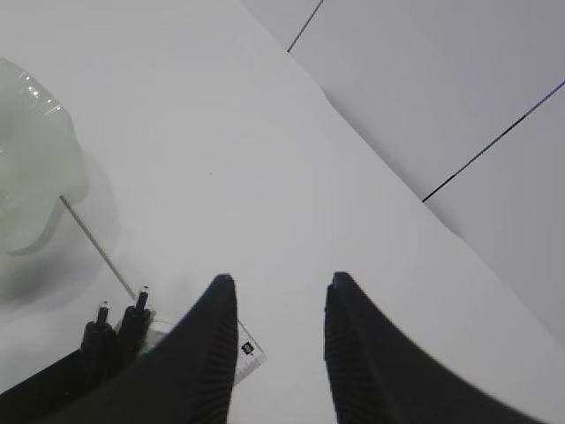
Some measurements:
Question: Give me the difference in range between the spot at (312,58) and the spot at (466,75), the first being farther.
[a] 0.04m
[b] 0.15m
[c] 0.07m
[d] 0.02m
Answer: [b] 0.15m

Question: For the spot at (403,59) and the spot at (297,233), how much farther from the camera is the first?
[a] 1.00m
[b] 0.22m
[c] 0.47m
[d] 0.10m
Answer: [b] 0.22m

Question: Is the spot at (369,163) further away from the camera than the spot at (444,292)?
[a] Yes
[b] No
Answer: [a] Yes

Question: In this picture, how far from the camera is the spot at (140,401)?
[a] 0.04m
[b] 0.06m
Answer: [b] 0.06m

Question: Please give distance of the spot at (466,75) from the spot at (297,233).
[a] 0.58m
[b] 0.39m
[c] 0.27m
[d] 0.18m
Answer: [b] 0.39m

